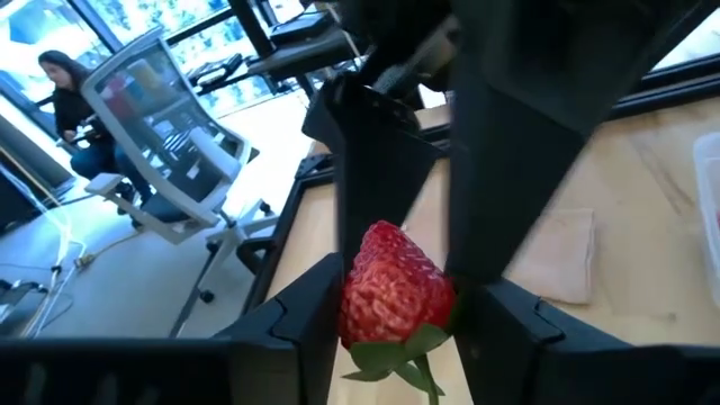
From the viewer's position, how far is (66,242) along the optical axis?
3162mm

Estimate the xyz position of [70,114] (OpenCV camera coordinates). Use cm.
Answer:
(-215.4, -67.8, 265.1)

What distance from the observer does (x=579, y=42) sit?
7.8 cm

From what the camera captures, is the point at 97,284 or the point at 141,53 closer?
the point at 141,53

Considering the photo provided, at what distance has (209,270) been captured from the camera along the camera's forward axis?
1999 millimetres

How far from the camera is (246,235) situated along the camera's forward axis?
6.499ft

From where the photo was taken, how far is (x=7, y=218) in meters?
3.784

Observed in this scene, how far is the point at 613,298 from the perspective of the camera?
0.356m

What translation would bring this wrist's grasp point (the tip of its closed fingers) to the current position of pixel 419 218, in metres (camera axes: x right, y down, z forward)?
(0.070, -0.001, 0.413)

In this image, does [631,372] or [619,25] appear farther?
[619,25]

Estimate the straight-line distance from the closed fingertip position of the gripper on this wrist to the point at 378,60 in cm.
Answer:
9.2

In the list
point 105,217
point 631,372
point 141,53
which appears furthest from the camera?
point 105,217

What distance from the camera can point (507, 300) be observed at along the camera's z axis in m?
0.073

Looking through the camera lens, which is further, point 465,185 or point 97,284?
point 97,284

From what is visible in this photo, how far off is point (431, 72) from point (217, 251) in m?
2.236

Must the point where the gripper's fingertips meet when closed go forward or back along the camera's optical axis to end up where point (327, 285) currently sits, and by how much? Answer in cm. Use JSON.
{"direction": "back", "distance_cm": 2.8}

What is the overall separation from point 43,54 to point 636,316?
11.402 feet

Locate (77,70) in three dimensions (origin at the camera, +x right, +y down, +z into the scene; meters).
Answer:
(-2.033, -0.967, 2.561)

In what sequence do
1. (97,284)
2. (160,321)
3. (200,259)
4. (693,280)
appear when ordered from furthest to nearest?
(97,284), (200,259), (160,321), (693,280)

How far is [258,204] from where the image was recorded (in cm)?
215.6

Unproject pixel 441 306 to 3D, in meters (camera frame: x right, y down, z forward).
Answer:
(0.019, 0.024, 0.086)

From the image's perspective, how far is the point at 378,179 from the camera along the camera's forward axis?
146mm

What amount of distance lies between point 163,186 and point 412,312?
153.4 centimetres

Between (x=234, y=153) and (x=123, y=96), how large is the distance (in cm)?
50.4

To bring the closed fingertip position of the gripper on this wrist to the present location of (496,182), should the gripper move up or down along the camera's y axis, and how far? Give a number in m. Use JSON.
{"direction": "up", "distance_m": 0.024}

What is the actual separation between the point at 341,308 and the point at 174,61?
1737 mm

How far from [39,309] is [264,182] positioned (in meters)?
1.816
